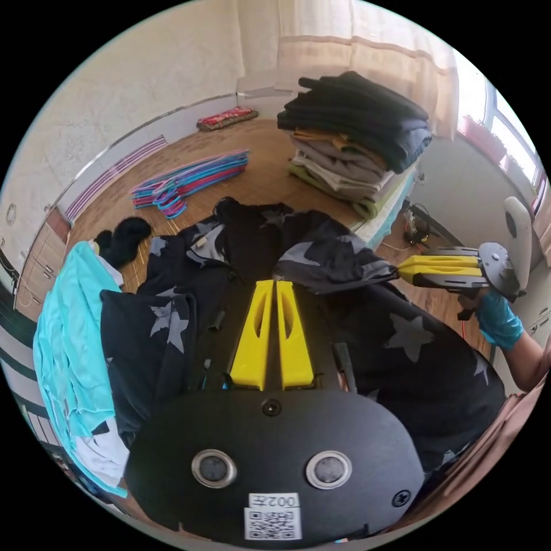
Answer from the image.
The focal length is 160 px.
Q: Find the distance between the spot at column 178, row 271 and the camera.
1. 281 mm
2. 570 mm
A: 1. 281 mm
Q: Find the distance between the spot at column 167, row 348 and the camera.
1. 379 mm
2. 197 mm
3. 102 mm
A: 2. 197 mm
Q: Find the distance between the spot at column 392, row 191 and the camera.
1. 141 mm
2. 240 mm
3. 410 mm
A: 3. 410 mm
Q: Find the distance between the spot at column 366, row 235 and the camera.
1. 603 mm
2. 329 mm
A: 2. 329 mm
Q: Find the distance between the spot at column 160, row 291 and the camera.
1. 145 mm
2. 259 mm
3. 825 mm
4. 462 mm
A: 2. 259 mm
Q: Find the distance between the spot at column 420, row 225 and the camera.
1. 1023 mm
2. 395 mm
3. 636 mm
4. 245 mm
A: 1. 1023 mm
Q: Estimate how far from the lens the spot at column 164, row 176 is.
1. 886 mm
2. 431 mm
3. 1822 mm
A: 2. 431 mm
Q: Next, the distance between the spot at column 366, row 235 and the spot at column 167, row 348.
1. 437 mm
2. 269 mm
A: 1. 437 mm
